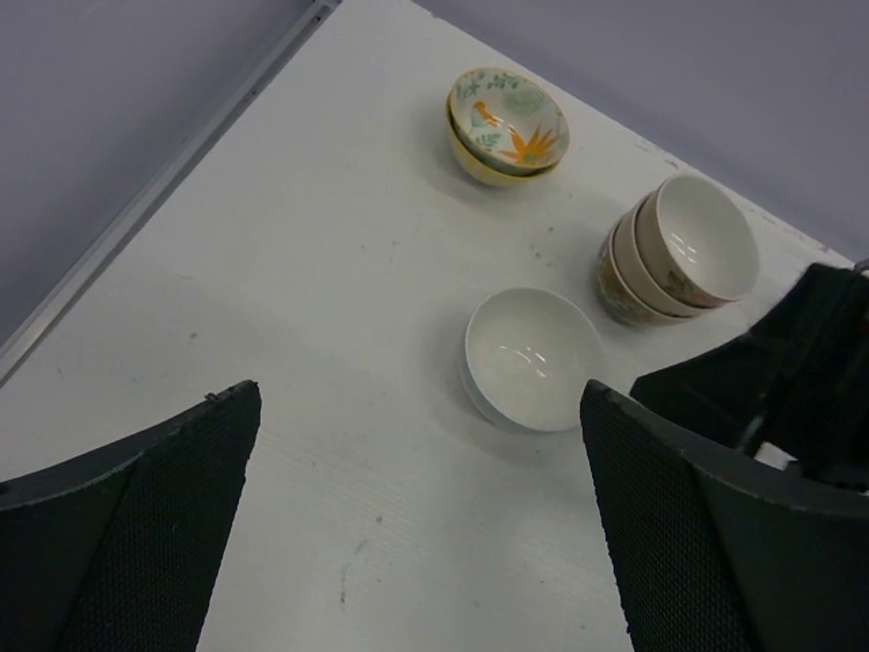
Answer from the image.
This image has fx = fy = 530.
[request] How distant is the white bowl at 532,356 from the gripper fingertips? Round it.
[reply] about 13 in
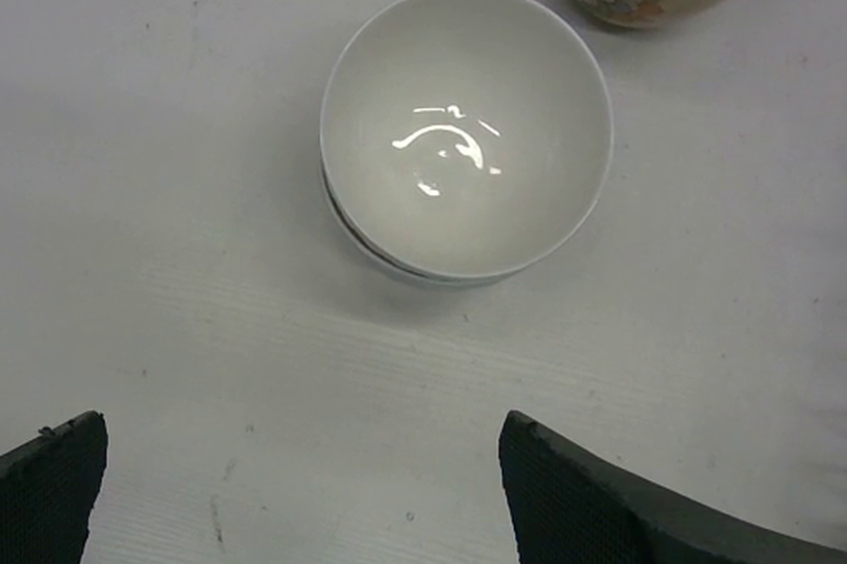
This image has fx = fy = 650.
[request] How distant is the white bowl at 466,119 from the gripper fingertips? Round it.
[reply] about 9 in
